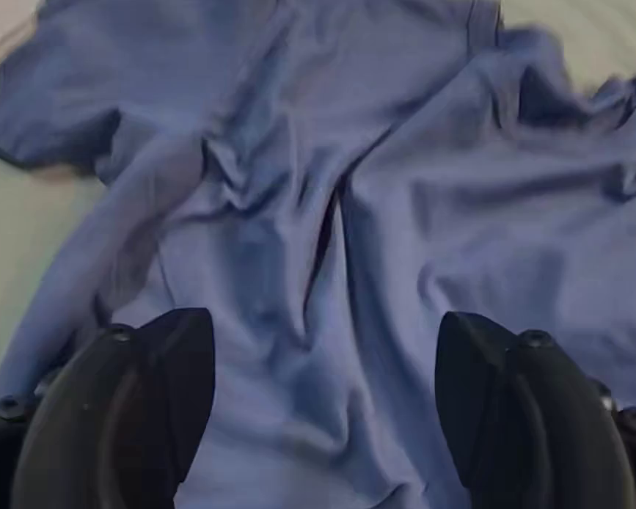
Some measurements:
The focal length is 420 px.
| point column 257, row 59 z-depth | 206mm |
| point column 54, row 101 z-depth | 193mm |
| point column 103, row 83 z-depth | 200mm |
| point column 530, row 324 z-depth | 173mm |
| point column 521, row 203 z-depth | 201mm |
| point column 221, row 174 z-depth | 189mm |
